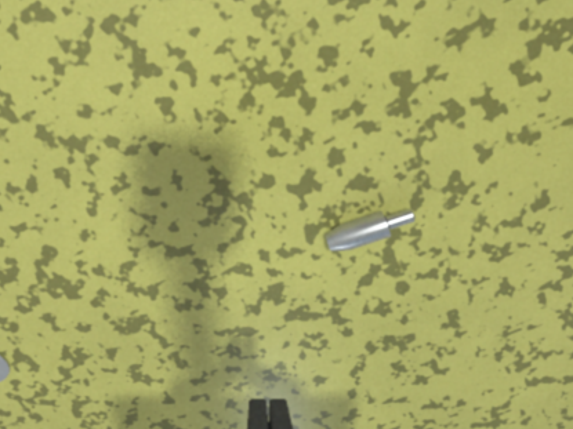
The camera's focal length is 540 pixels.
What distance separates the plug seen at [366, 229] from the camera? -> 21.1 cm
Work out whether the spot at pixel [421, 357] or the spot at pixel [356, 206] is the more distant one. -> the spot at pixel [421, 357]
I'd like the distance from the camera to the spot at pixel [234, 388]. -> 25.9 cm
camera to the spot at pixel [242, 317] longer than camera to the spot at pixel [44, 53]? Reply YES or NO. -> YES
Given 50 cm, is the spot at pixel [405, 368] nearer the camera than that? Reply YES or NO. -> YES
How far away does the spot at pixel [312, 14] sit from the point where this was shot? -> 18.1 cm
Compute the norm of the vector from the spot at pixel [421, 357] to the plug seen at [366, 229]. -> 8.5 cm
